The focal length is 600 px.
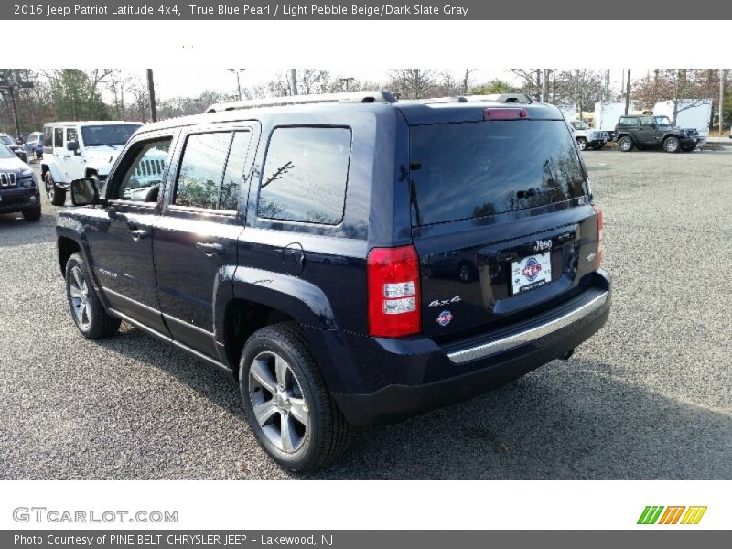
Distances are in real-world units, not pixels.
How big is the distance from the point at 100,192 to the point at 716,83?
56.0 meters

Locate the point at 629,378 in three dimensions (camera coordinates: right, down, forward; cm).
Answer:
(180, 71, 408)

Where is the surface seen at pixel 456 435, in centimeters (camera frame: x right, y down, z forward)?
(53, 94, 349)

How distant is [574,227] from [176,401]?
109 inches

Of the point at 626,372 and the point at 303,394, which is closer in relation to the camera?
the point at 303,394

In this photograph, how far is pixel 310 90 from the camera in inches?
1129

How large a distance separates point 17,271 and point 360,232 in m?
7.25

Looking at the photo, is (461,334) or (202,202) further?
(202,202)

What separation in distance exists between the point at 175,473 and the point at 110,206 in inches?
89.3

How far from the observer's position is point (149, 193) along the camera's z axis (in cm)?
410

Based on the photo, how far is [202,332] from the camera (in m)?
3.63

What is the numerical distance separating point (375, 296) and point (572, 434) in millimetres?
1654

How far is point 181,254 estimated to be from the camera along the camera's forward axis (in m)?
3.65

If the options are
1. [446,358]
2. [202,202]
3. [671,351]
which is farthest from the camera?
[671,351]

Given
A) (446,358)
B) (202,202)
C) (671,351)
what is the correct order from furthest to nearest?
(671,351) > (202,202) > (446,358)

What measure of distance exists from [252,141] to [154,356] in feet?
7.84

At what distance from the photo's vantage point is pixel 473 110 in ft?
9.39

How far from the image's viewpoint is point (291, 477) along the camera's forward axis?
3.15 m

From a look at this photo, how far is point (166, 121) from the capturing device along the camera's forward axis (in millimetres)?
4133

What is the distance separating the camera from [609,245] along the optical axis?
27.1 feet

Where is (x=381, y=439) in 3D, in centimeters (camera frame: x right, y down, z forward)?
(9, 96, 348)

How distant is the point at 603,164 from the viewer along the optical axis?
23.9 meters
